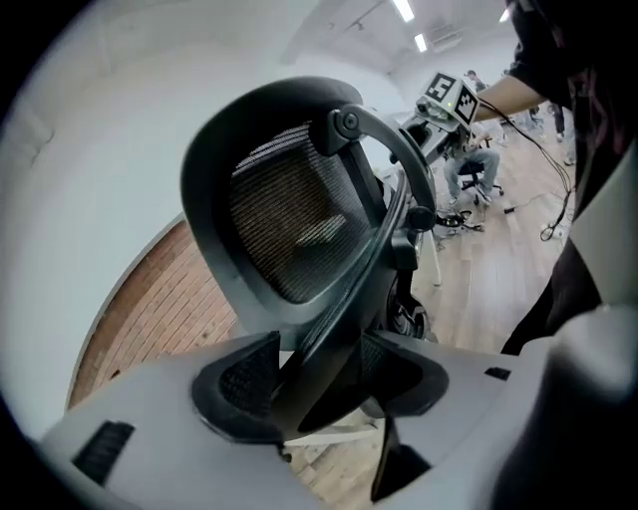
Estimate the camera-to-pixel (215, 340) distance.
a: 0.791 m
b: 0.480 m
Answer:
a
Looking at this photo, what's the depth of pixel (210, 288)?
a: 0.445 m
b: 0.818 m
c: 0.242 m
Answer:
b
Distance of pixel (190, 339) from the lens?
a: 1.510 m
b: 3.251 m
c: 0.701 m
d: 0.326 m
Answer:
c
